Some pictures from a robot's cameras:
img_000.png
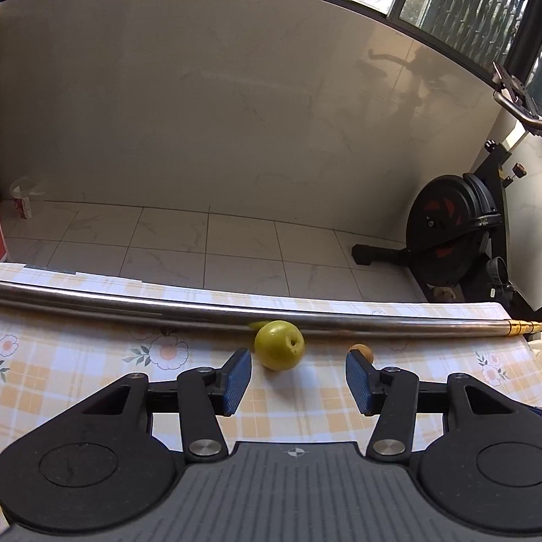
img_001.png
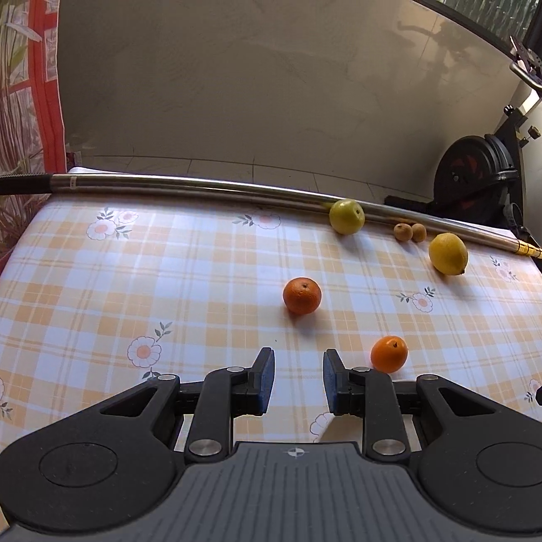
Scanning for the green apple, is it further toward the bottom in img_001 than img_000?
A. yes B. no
B

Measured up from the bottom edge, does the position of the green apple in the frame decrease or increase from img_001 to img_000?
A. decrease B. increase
A

